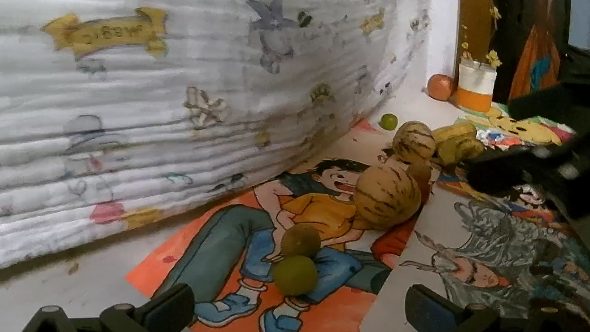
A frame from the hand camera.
> Suppose the length of the small green fruit at column 295, row 275 minus the length of the striped melon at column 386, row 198 came out below zero. Must something have gone wrong?
No.
> If a short strip of tape had to go all the way around its width, which is it more likely to reach around, the small green fruit at column 295, row 275 or the striped melon?
The small green fruit.
> To swap the striped melon and the small green fruit at column 295, row 275, which way should someone at the camera slide the small green fruit at column 295, row 275, right or left?
Right.
> If the picture were rotated 90 degrees clockwise, would the small green fruit at column 295, row 275 appear above or below the striped melon?
Above.
> Using the usual image convention with the origin at the top-left corner, which has a smaller row index: the striped melon or the small green fruit at column 295, row 275?
The striped melon.
> Which is safer from a crop that removes the top part of the photo, the small green fruit at column 295, row 275 or the striped melon?
The small green fruit.
